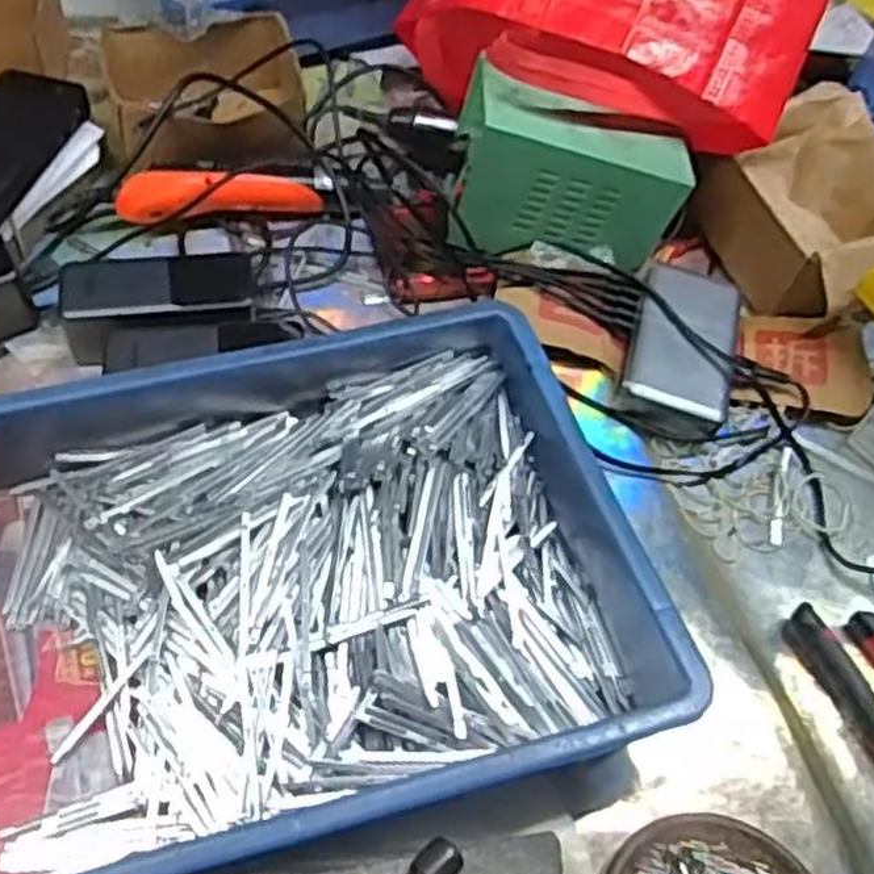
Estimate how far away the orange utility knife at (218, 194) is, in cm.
72.4
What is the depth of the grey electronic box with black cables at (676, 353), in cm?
67.5
